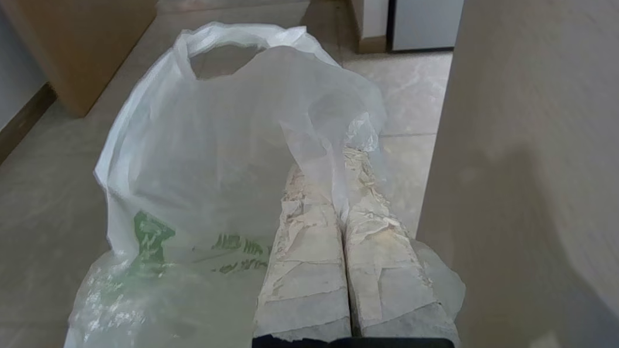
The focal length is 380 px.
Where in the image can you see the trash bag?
[216, 161]

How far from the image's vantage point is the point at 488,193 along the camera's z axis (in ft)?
1.079

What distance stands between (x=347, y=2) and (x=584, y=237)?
200.3 centimetres

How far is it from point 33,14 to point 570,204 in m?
1.508

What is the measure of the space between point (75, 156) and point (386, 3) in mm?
1275

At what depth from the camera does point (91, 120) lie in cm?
140.7

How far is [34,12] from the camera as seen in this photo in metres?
1.189

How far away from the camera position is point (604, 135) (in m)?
0.187

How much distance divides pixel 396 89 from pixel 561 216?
1.254 meters

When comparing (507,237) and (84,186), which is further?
(84,186)

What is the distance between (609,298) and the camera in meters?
0.188

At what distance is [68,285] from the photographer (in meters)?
0.899

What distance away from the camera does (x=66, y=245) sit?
98.7 cm

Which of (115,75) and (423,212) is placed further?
(115,75)

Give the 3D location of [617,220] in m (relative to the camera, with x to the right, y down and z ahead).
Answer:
(0.146, 0.022, 0.181)

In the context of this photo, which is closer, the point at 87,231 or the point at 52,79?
the point at 87,231

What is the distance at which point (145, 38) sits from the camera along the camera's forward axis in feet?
6.225

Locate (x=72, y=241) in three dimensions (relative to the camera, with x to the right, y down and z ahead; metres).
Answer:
(-0.644, 0.183, 0.999)
